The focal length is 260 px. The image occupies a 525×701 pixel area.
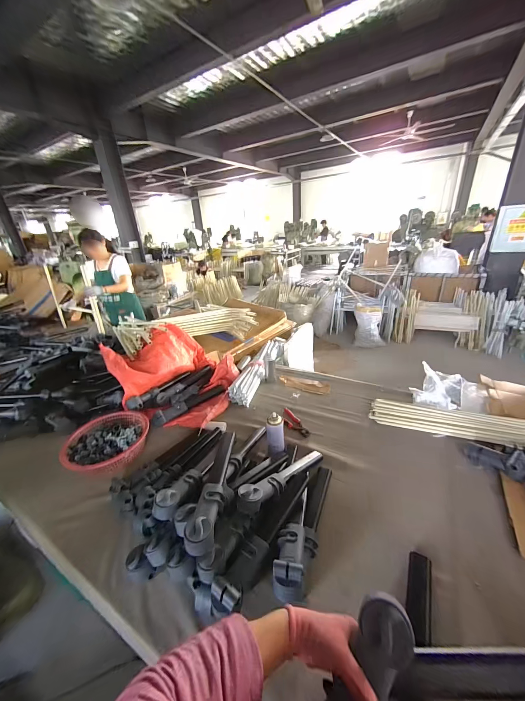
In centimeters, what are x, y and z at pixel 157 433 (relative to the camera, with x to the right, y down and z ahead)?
(-47.1, 37.0, 117.1)

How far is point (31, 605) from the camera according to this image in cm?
126.1

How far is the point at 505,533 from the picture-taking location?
0.696 meters

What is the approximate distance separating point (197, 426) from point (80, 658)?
1.120 metres

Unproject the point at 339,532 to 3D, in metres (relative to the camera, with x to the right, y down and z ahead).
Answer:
(0.222, 0.527, 0.759)

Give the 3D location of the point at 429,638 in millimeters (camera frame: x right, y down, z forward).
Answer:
(346, 596, 543)

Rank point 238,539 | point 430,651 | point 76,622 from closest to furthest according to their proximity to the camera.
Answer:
point 430,651, point 238,539, point 76,622

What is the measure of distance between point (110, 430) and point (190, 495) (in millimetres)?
525

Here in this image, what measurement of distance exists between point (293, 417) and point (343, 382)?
0.400m

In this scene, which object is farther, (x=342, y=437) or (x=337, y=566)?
(x=342, y=437)

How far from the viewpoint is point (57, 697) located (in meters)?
1.043

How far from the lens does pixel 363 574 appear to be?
0.662 meters

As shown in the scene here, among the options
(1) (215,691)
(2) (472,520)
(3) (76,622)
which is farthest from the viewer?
(3) (76,622)

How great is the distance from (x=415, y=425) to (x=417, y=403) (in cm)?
13.0

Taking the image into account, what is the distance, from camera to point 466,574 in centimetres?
63.2

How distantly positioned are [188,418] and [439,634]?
0.965m

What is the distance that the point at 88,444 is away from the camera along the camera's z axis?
98.9cm

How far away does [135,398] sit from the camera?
1.229 m

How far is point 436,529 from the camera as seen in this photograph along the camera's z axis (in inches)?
29.35

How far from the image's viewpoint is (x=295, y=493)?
79.1 cm

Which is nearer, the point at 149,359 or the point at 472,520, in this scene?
the point at 472,520

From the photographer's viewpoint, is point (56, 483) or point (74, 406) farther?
point (74, 406)

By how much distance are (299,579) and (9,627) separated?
1.586 metres
